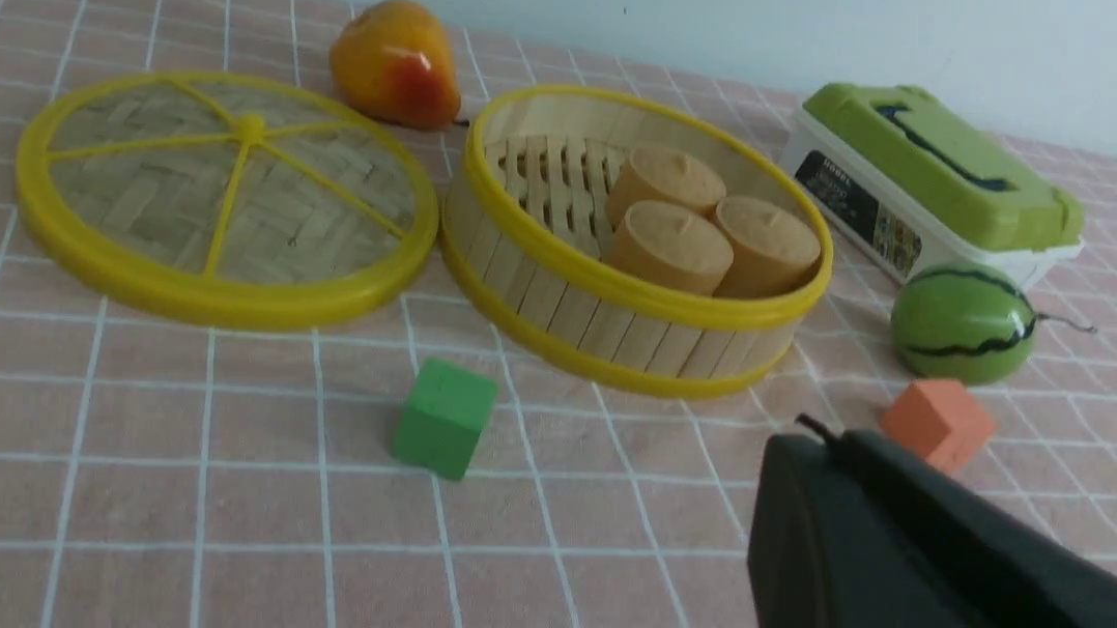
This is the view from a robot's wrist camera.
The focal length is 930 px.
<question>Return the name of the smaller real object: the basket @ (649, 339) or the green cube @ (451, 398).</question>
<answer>green cube</answer>
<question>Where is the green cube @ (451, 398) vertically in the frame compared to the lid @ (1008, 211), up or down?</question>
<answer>down</answer>
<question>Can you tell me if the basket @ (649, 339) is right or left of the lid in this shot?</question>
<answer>left</answer>
